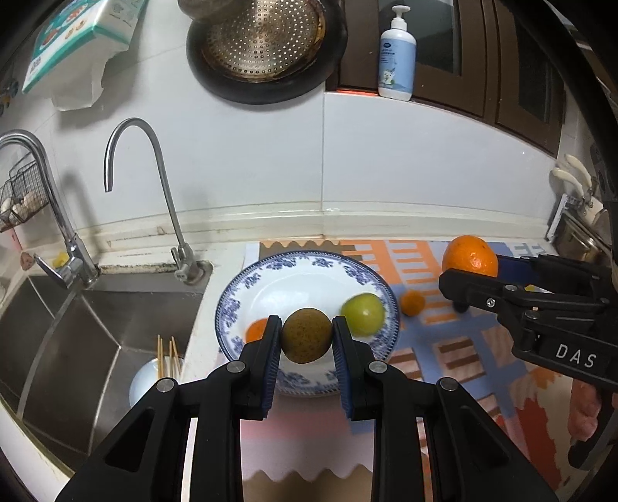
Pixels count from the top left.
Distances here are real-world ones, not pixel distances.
Tell me how far it is between pixel [308, 317] and pixel [135, 170].
=> 41.9 cm
Tell me how far it is between pixel [218, 352] and pixel [297, 322].
=> 17.5 cm
Tell me how far it is between pixel [257, 407] and pixel [190, 174].
=> 38.4 cm
